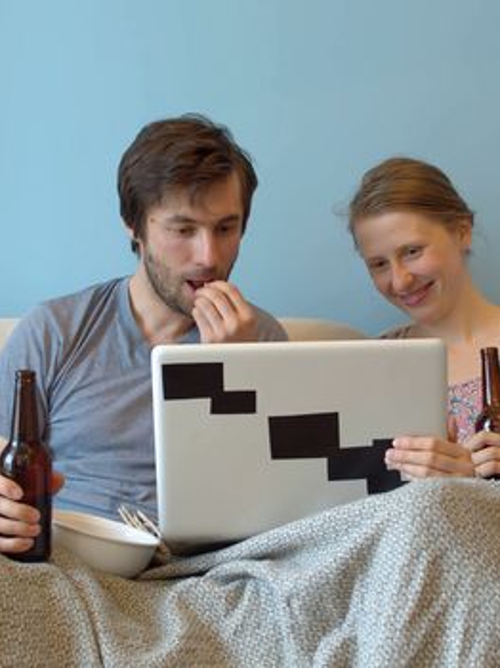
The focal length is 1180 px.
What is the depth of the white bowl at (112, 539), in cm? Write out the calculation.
Opposite edges: (52, 523), (156, 551)
Real size ≈ 13.0 cm
Size in pixels = √((156 − 52)² + (551 − 523)²) = 108 px
Depth = focal length × real size ÷ size in pixels = 1180 × 13.0 ÷ 108 = 142.0 cm
